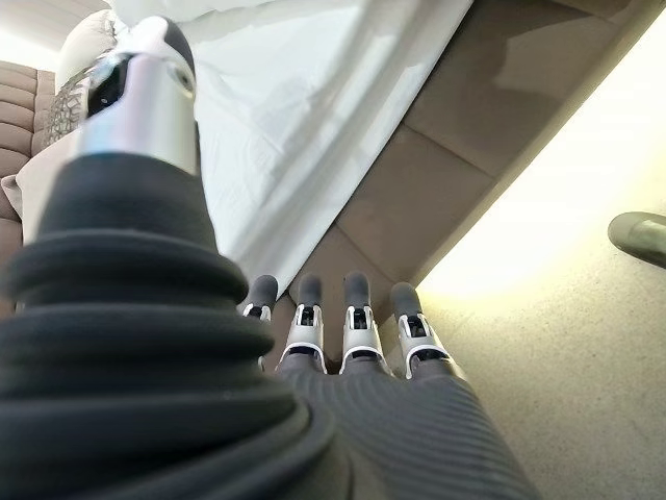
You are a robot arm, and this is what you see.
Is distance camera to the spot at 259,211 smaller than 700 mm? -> yep
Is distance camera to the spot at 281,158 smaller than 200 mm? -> nope
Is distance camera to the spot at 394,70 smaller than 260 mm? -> nope
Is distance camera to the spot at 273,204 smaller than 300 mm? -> nope
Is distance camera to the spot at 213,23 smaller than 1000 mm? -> yep
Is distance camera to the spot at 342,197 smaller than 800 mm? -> yep
